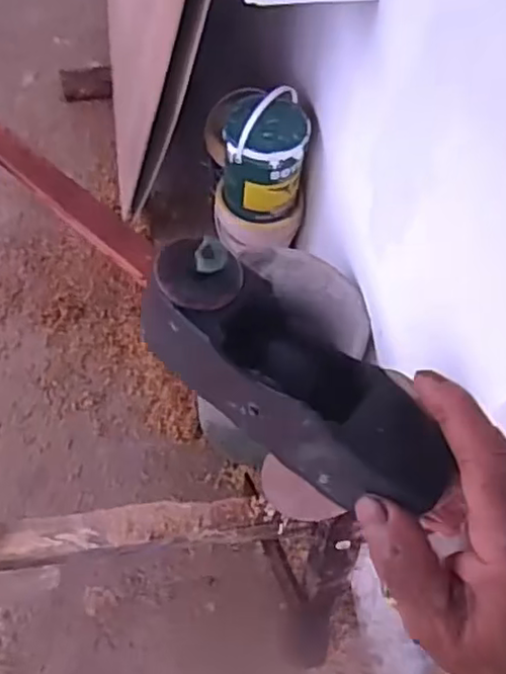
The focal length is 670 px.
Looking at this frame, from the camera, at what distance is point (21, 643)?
1.243 meters

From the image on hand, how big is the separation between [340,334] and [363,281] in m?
0.103

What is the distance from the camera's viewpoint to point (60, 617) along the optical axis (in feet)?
4.181

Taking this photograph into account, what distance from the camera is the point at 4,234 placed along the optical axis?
1.686 metres

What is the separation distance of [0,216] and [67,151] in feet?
0.831

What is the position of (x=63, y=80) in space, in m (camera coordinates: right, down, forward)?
(-0.519, -0.702, 1.856)

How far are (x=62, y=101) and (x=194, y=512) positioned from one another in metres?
1.408

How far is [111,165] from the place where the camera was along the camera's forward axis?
1803 mm

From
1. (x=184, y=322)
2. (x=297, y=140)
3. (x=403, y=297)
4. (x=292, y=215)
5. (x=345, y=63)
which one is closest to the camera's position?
(x=184, y=322)

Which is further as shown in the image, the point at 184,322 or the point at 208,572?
the point at 208,572

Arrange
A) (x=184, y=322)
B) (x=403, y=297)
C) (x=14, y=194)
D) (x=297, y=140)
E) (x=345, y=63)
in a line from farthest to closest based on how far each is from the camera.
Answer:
(x=14, y=194), (x=297, y=140), (x=345, y=63), (x=403, y=297), (x=184, y=322)

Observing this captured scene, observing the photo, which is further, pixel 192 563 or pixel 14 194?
pixel 14 194

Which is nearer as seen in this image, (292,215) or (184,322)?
(184,322)

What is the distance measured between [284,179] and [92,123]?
29.00 inches

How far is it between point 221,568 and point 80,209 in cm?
74.0

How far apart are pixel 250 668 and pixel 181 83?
1.110m

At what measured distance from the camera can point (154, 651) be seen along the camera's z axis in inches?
49.01

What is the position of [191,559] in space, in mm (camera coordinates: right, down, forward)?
(-123, 447, 1335)

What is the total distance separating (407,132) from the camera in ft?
3.155

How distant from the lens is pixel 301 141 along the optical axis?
1.351 meters

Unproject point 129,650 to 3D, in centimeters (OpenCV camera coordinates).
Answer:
(-23.1, 58.5, 123.7)

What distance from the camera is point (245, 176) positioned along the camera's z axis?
54.84 inches

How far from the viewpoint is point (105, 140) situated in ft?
6.082
